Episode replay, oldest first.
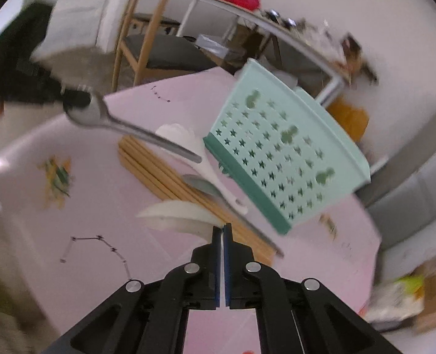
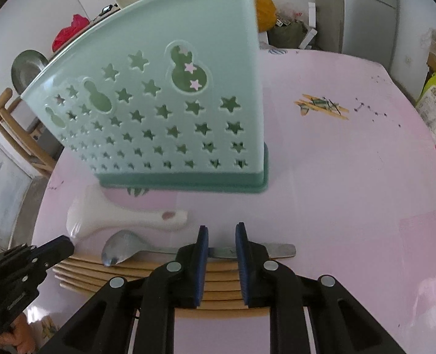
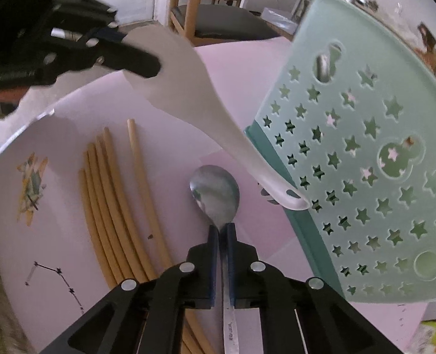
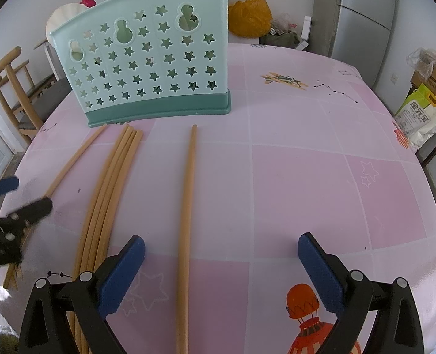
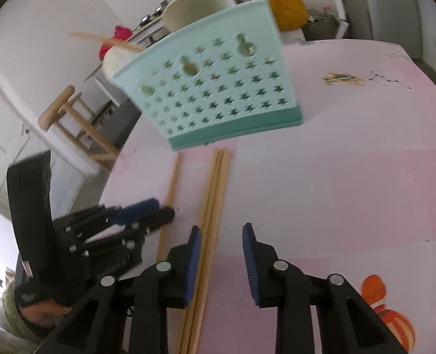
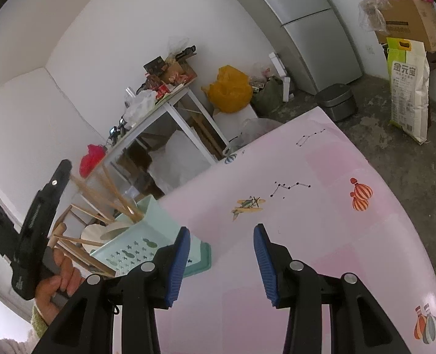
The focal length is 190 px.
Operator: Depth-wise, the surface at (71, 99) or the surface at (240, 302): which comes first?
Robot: the surface at (240, 302)
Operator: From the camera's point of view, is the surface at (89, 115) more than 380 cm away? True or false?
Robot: false
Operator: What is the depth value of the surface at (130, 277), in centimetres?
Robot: around 6.7 cm
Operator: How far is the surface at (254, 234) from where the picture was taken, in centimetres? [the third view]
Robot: around 14.3 cm
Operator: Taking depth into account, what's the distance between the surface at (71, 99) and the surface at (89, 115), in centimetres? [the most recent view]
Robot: around 45.5 cm
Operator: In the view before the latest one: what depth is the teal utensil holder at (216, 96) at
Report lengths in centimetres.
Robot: around 19.0 cm
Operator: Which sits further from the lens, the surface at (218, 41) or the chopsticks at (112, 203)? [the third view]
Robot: the surface at (218, 41)
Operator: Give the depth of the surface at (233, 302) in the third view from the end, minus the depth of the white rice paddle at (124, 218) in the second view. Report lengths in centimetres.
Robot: -6.5 cm
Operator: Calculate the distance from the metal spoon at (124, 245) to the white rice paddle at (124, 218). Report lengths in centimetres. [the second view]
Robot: around 3.3 cm
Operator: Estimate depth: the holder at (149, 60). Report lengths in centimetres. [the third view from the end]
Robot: around 14.3 cm
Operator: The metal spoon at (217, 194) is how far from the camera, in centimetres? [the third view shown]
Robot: around 14.6 cm
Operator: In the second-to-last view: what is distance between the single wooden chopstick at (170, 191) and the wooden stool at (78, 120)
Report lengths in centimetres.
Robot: around 50.1 cm
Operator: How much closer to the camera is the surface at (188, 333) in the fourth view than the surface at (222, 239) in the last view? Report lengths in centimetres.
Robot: 24.2 cm
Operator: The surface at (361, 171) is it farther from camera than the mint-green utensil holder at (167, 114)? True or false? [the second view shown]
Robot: true
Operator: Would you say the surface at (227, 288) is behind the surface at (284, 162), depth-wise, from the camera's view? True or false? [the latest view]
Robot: false
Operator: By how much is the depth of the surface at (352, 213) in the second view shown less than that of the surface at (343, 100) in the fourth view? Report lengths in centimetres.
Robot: 10.2 cm
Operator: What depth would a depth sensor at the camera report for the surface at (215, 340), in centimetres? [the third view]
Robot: around 10.3 cm
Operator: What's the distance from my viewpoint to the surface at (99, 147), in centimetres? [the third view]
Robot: around 14.8 cm
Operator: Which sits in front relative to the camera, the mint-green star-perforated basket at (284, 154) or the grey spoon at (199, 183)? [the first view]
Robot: the mint-green star-perforated basket
